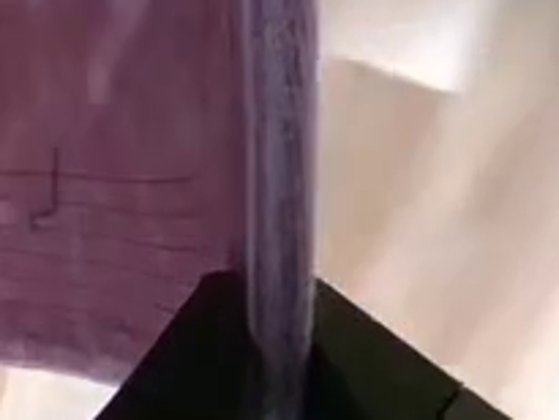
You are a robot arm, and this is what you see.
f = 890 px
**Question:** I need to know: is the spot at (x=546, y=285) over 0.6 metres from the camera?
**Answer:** no

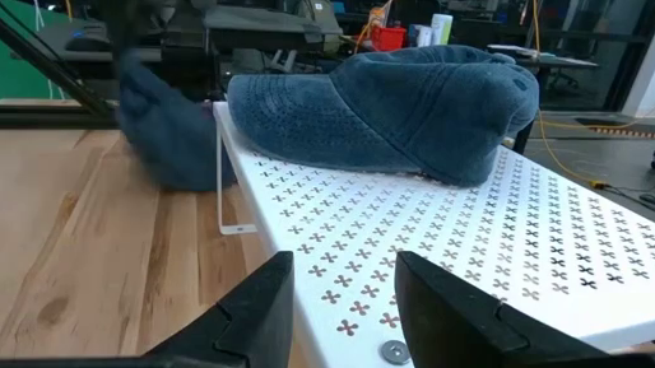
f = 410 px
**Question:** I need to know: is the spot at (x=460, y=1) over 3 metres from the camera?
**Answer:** yes

